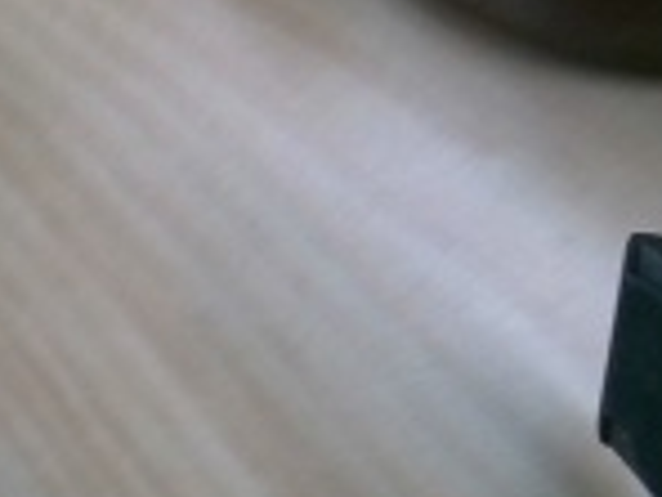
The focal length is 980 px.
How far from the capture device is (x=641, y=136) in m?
0.147

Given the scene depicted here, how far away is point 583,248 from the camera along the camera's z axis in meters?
0.142

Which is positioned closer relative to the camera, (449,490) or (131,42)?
(449,490)

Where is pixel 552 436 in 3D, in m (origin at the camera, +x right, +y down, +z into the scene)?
(0.028, 0.025, 0.134)

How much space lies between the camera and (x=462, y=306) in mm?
142

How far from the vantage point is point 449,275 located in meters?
0.144

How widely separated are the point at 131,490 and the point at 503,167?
7.2cm

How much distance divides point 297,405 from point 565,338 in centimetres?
3.8

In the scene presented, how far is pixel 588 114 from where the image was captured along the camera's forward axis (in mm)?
150

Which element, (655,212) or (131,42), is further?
(131,42)

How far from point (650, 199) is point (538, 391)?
32mm

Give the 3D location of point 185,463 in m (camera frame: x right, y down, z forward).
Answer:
(-0.021, 0.031, 0.139)

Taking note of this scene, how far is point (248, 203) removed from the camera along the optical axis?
0.153 meters

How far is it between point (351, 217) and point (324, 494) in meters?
0.041

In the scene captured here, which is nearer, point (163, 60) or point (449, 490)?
point (449, 490)

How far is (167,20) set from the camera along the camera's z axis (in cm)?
16.8

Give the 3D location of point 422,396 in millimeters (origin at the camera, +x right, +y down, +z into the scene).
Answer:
(12, 20, 138)

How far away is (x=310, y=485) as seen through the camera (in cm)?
13.5

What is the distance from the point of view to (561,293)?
0.141 meters

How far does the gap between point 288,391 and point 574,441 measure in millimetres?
38

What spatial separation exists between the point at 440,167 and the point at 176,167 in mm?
42
